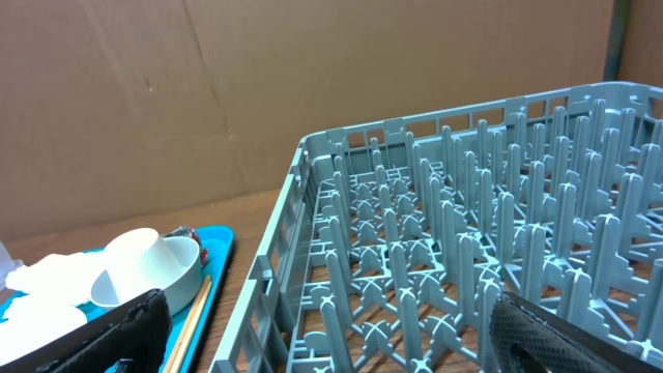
Is the teal plastic tray located at column 214, row 234 located on the left relative to the gripper in this image? (yes/no) yes
Please tell me the depth of the teal plastic tray located at column 214, row 234 as seen from the camera. Tell me briefly. 505 mm or so.
Would lining up on the white cup located at column 143, row 267 mean heading right? (yes/no) no
Along the approach vector, what's the offset from the TCP to the white cup located at column 143, row 267? Tell me briefly. The white cup located at column 143, row 267: 212 mm.
